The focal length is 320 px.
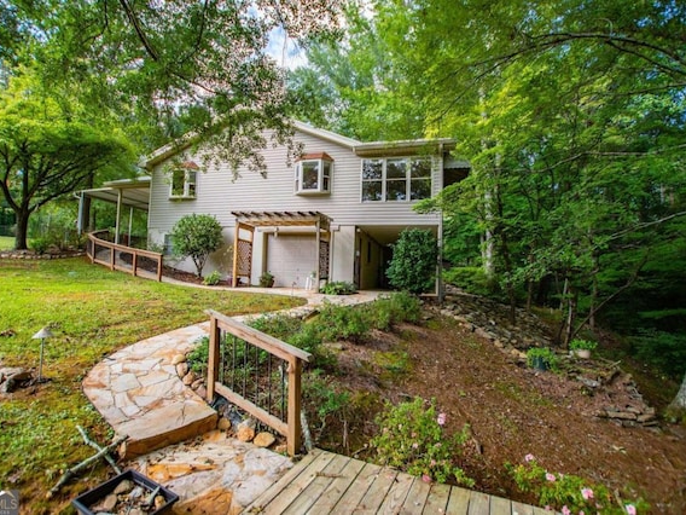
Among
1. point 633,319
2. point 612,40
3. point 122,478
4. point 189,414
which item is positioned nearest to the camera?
point 122,478

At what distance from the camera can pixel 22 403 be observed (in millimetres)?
2651

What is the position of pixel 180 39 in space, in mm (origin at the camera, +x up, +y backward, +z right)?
(2587, -3687, -1936)

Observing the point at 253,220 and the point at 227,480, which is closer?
the point at 227,480

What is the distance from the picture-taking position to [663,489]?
123 inches

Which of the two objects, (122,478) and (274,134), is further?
(274,134)

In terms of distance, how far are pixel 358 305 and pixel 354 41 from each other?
5.33 metres

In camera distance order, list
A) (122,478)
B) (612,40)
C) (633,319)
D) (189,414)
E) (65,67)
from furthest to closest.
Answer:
1. (633,319)
2. (612,40)
3. (65,67)
4. (189,414)
5. (122,478)

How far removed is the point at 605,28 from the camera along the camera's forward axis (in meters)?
4.46

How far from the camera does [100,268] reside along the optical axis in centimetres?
1094

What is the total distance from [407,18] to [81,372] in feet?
19.9

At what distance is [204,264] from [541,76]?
11.2 m

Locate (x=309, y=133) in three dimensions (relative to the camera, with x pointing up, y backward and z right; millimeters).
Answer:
(4396, -11239, -1211)

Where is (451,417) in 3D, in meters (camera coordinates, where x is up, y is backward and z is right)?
(-1.78, -3.59, 1.19)

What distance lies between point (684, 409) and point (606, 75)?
4961mm

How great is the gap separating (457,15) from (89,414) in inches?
223

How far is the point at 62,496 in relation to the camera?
190cm

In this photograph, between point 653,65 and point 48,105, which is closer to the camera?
point 653,65

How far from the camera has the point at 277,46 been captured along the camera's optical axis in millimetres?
4071

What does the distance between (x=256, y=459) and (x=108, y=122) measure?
4.98m

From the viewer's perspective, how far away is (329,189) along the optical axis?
11.0m

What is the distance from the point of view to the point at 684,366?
22.7 feet

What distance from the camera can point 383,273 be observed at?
50.7 feet
